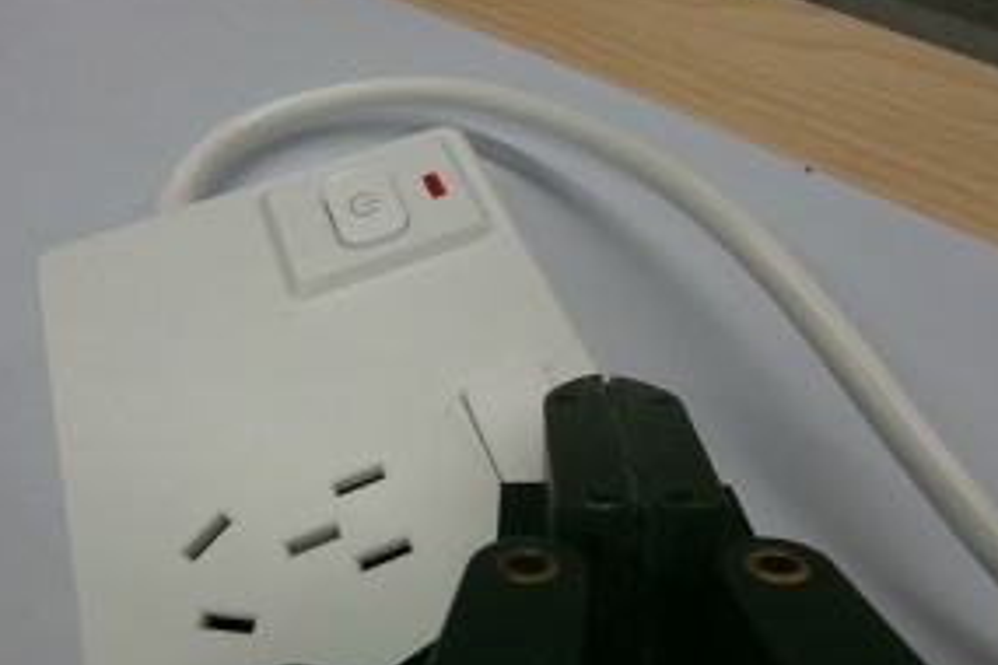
Query: Given the white power strip, is the square push button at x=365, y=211 down or up from it in the picture?
Result: up
Query: Should the white power strip go left or right if it is to be horizontally centred in this photo?
Result: right
Query: In terms of width, is the square push button larger than 3 centimeters?
Result: no
